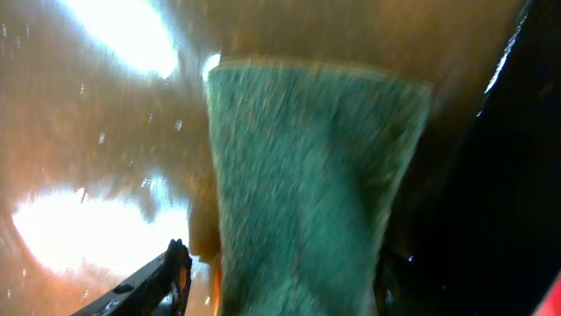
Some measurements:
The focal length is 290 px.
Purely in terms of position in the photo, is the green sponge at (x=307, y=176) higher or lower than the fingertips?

higher

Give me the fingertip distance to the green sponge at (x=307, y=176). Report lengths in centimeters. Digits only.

3.2

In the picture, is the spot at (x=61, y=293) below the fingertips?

yes

